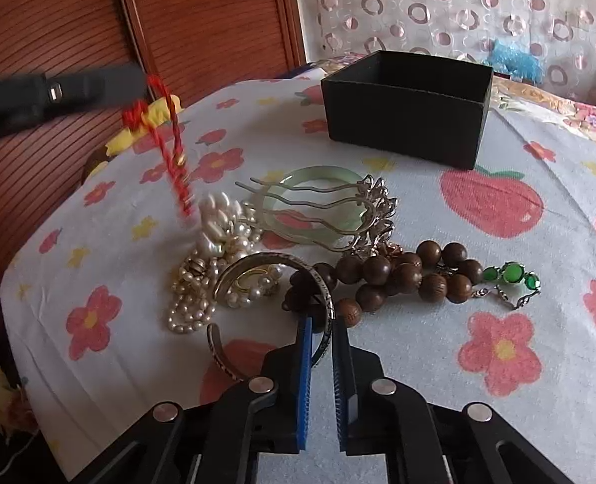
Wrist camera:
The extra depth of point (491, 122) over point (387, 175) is 0.039 meters.
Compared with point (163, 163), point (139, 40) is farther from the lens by 0.354 meters.
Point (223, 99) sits 0.410 meters from the camera.
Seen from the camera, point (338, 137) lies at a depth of 0.255 meters.
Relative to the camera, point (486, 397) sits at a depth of 0.100 meters.
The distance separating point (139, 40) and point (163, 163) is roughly 0.682 meters.
